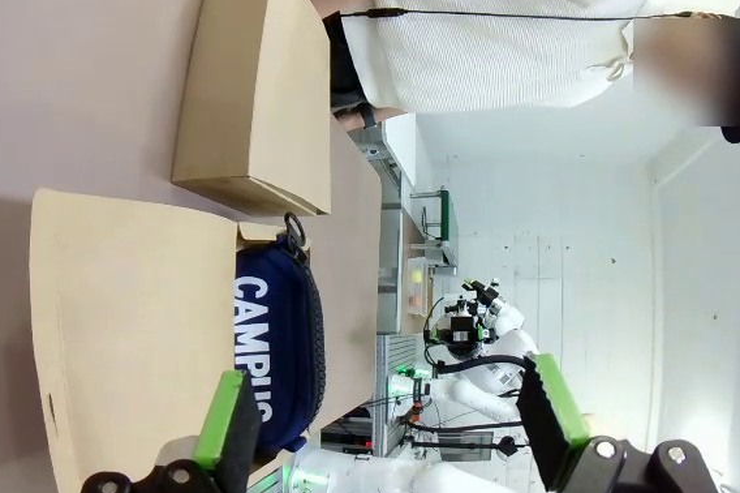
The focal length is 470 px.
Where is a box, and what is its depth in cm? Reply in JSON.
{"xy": [252, 151], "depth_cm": 40.1}
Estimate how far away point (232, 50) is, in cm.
41.6
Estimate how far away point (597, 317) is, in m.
3.24
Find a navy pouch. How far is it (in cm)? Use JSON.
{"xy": [278, 314], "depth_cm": 47.6}
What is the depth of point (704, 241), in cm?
260.6
